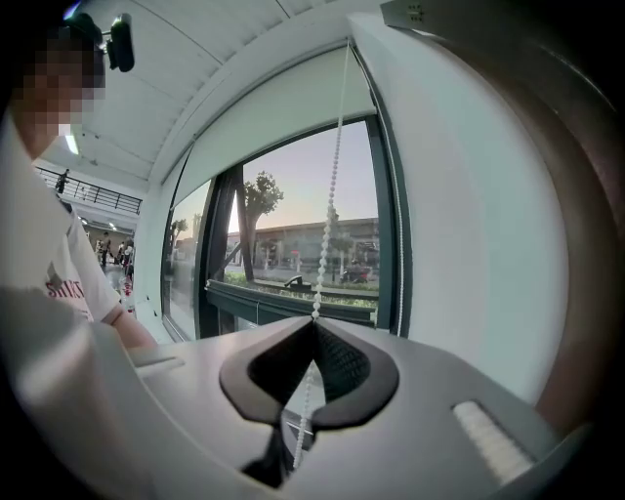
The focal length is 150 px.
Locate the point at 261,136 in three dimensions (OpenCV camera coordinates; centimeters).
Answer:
(-23.2, -46.2, 50.5)

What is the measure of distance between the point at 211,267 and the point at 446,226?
0.905 meters

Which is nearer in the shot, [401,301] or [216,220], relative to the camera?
[401,301]

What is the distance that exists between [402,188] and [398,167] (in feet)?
0.192

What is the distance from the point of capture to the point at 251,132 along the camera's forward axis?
0.545 metres

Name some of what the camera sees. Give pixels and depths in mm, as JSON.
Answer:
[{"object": "pale roller blind", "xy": [283, 111], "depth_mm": 477}]

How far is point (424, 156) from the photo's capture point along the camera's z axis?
0.871ft

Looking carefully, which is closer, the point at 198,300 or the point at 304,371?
the point at 304,371

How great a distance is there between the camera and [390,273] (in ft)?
1.027

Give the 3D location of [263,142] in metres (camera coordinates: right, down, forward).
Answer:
(-0.213, -0.416, 0.490)

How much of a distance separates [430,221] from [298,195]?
1.415ft

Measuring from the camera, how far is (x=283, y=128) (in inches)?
17.90

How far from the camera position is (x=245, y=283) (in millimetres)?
575

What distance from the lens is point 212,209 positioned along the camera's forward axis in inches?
26.14

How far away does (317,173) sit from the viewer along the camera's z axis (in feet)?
1.667

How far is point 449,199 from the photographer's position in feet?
0.786

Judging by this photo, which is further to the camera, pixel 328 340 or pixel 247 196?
pixel 247 196

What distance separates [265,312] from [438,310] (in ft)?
1.613
